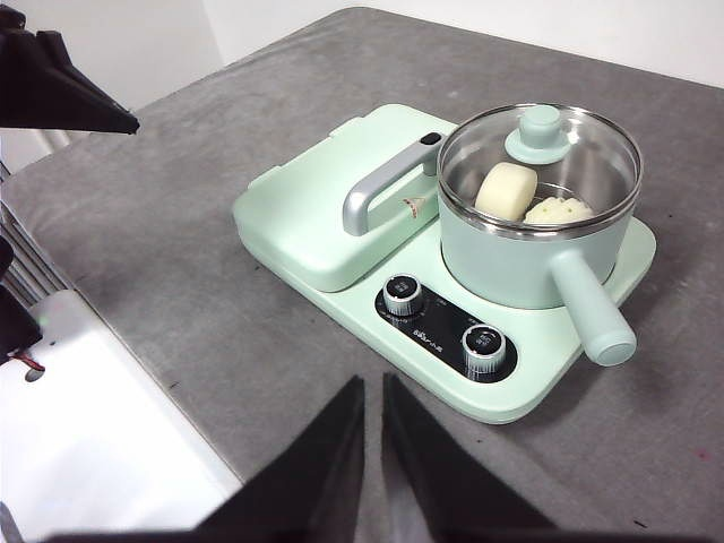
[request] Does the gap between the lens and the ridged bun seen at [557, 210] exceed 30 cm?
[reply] yes
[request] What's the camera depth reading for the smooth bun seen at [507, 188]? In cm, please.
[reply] It's about 42.2 cm away.
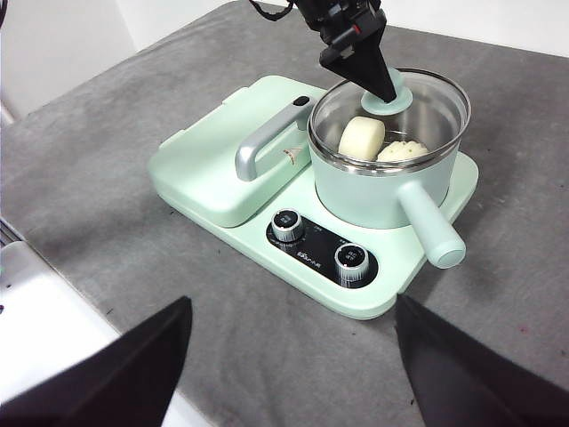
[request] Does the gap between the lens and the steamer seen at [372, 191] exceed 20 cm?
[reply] yes
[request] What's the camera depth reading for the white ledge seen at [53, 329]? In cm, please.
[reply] It's about 46.6 cm away.
